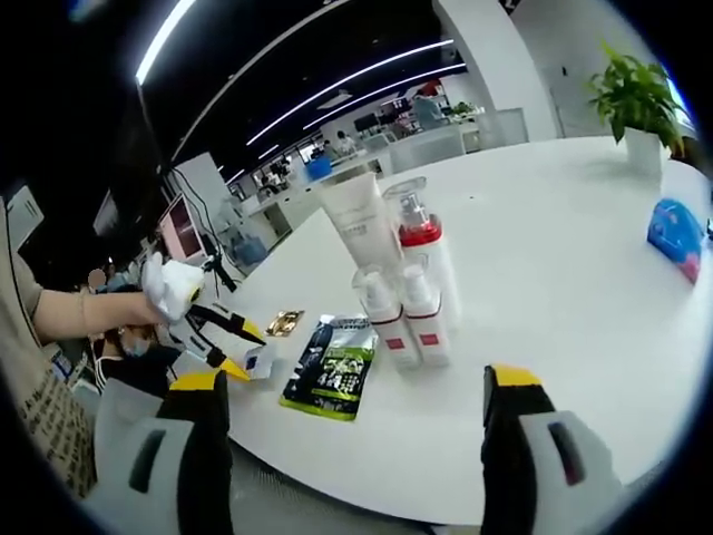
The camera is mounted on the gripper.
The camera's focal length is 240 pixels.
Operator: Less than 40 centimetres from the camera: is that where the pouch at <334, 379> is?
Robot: Yep
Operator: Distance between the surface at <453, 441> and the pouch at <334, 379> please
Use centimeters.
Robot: 15.5 centimetres
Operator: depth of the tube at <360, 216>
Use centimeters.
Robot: 20.8 centimetres
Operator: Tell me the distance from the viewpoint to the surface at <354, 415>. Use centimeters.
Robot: 20.4 centimetres
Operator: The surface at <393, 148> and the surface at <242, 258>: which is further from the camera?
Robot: The surface at <242, 258>
